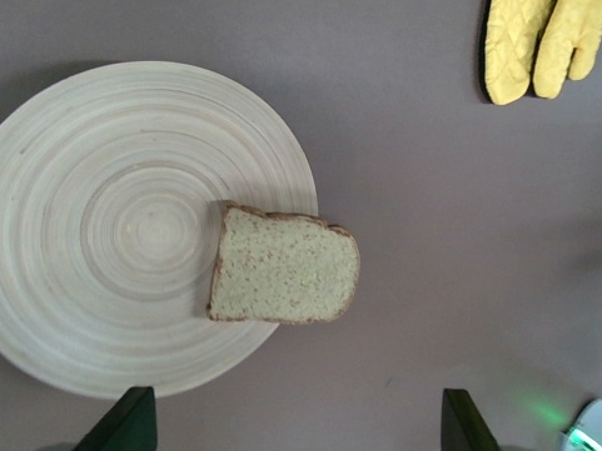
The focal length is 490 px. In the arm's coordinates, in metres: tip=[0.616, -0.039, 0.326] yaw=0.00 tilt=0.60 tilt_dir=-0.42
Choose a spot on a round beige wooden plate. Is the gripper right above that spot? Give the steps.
Round beige wooden plate: at (88, 219)
Spot straight below the gripper: (119, 210)
Offset right in the picture ≈ -0.026 m
Offset up in the picture ≈ -0.002 m
Picture right, in the arm's axes = (cos(yaw), sin(yaw)) = (cos(0.00), sin(0.00)) = (1.000, 0.000)
Picture up, in the arm's axes = (-sin(yaw), cos(yaw)) = (0.000, 1.000)
Move = offset right · picture right + offset up · picture up = -0.026 · (1.000, 0.000) + (-0.002) · (0.000, 1.000) = (-0.026, -0.002) m
Goal = tip + move = (0.616, -0.039) + (-0.026, -0.002) = (0.590, -0.041) m
Length of the move = √((-0.026)² + (-0.002)²) = 0.026 m
Lined up (within 0.02 m)? 0.026 ≥ 0.02, so no
